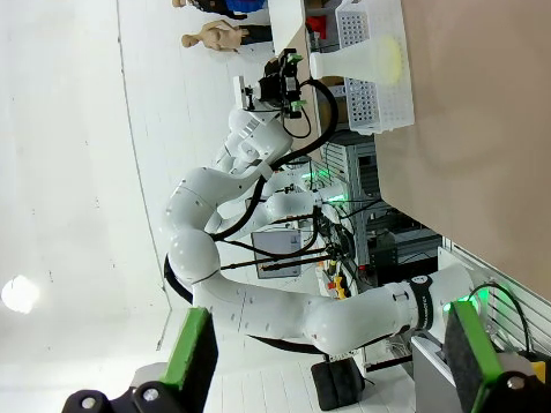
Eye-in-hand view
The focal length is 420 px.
Estimate the true distance between point (102, 103) and point (343, 378). Answer in centimetres. Roughly is fine.
=> 360
How far from the camera would you say point (7, 13) is? Answer in centimetres. Roughly is fine.
=> 376
Estimate depth: point (102, 103). Answer in centimetres. Roughly is fine.
=> 419
If you stretched a string from point (499, 208) straight to point (467, 189), how long would it be? Answer in centimetres. Roughly is fine.
=> 9
Point (327, 317) further away than point (499, 208)? (yes/no)
=> Yes
How far away does point (144, 399) sit from the point where this was shot? Answer in centimetres. Roughly is fine.
=> 10
